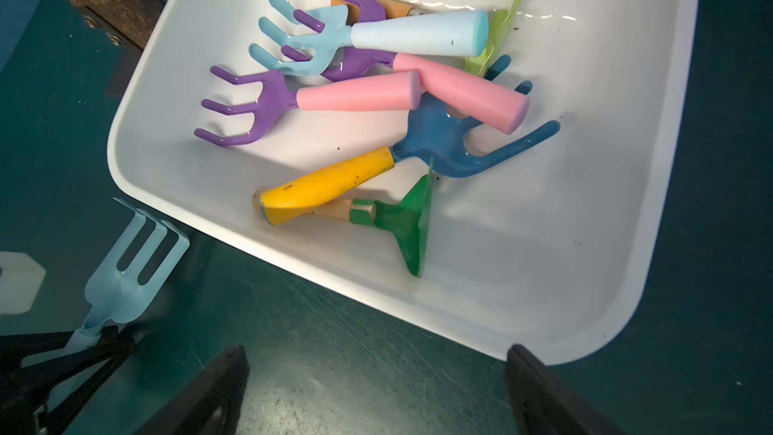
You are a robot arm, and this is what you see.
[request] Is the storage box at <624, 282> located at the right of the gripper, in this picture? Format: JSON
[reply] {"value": true}
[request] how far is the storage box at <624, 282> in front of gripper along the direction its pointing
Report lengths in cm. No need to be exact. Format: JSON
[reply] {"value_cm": 4}
